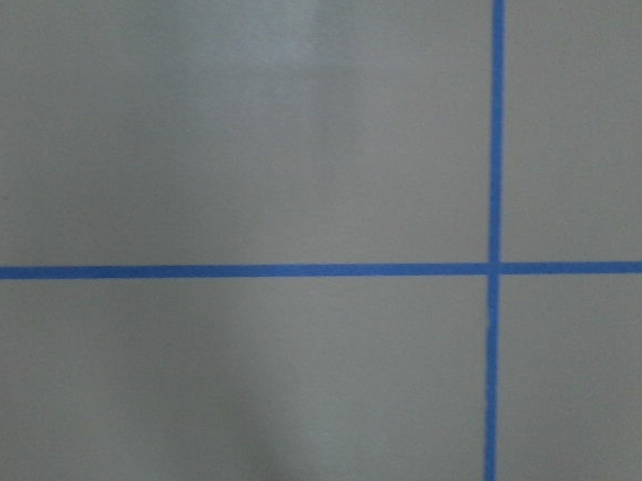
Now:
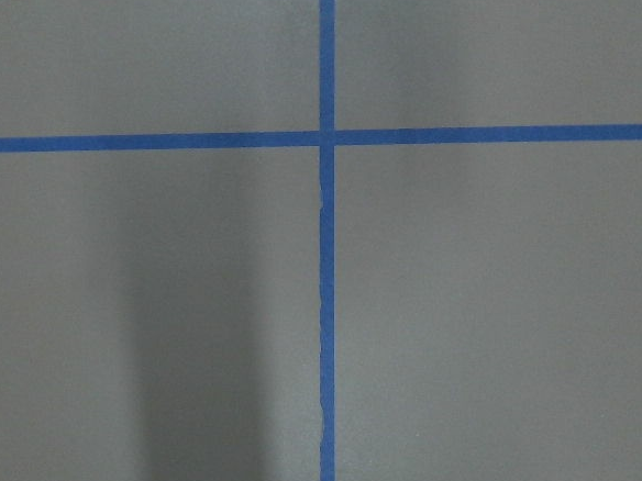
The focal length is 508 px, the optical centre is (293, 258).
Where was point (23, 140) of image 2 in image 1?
[231, 266]
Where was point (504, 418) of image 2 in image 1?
out of view
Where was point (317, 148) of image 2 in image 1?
[485, 277]
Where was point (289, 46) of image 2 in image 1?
[462, 193]
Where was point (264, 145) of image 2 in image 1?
[441, 273]
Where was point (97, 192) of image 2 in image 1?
[296, 312]
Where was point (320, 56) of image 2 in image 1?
[487, 201]
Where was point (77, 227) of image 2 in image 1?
[278, 343]
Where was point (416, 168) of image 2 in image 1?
[562, 293]
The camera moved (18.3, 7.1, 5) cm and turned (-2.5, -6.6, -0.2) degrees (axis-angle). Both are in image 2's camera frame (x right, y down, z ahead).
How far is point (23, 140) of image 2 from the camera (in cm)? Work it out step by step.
Same point in image 1: (231, 266)
Lens distortion: small
With the camera's turn undone = (231, 266) rotated by (2.5, 6.6, 0.2) degrees = (290, 244)
Parallax in x = 290 - 23 = 267 px
Pixels from centre = 290 - 293 = -3 px
Depth = (focal length * move right - pixels from centre * move ahead) / parallax = (508 * 18.3 - (-3) * 5) / 267 = (9296.4 - (-15)) / 267 = 9311.4 / 267 = 34.9 cm
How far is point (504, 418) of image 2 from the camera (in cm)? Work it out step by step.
Same point in image 1: out of view, so can't triangulate
Depth by eye ~ 34.3 cm
